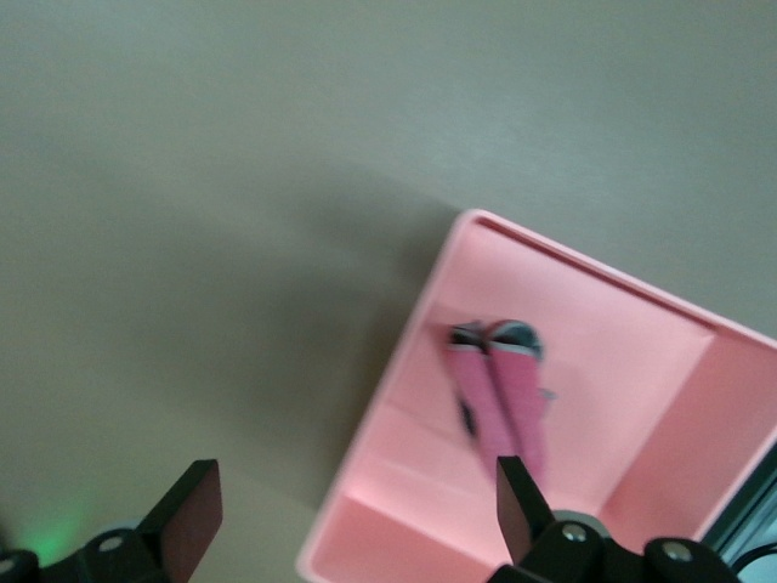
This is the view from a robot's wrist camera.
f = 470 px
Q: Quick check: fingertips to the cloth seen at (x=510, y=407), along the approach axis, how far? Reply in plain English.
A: Around 21.4 centimeters to go.
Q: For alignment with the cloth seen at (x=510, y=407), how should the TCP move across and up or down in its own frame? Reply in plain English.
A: It's 11.0 centimeters right and 5.9 centimeters down in the gripper's frame.
